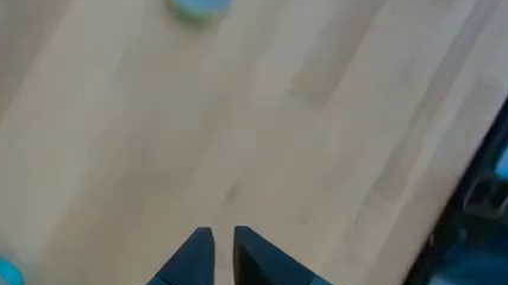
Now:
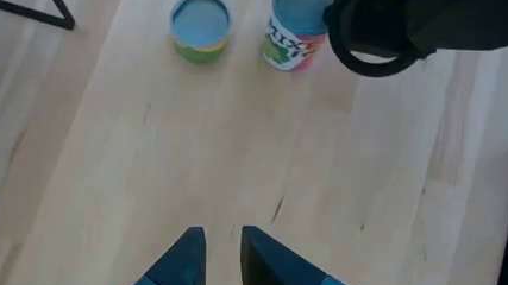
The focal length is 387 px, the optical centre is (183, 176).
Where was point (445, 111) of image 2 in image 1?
[406, 131]
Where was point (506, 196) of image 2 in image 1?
[430, 219]
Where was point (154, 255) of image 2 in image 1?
[103, 216]
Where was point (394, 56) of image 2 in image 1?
moved
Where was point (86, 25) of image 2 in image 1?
out of view
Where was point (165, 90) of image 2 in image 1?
[147, 46]
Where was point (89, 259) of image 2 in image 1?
[36, 208]
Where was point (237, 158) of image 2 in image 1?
[205, 135]
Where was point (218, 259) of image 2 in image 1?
[166, 230]
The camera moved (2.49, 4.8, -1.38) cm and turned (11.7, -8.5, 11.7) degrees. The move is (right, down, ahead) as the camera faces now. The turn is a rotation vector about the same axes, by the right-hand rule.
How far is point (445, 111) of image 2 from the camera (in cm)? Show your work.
Match in image 1: (406, 131)
Lens distortion: small
Without the rotation = (406, 131) rotated by (-11.7, 8.5, -11.7) degrees = (478, 155)
Parallax in y = 155 - 111 = 44 px
Pixels from centre = 155 - 176 = -21 px
Depth = (focal length * move down - pixels from centre * move ahead) / parallax = (387 * 4.8 - (-21) * (-1.38)) / 44 = (1857.6 - 28.98) / 44 = 1828.62 / 44 = 41.6 cm
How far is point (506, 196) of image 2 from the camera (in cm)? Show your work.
Match in image 1: (430, 219)
Lens distortion: too large to triangulate
Depth: about 40.2 cm
